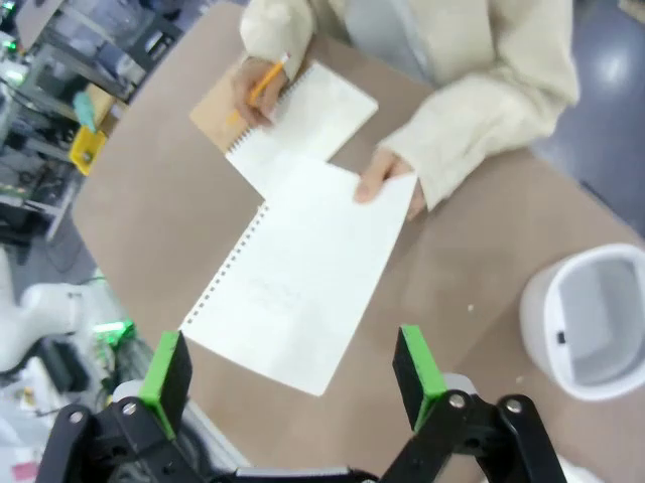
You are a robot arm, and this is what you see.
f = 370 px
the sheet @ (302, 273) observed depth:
293 mm
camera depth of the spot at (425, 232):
438 mm
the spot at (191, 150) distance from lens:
587 mm
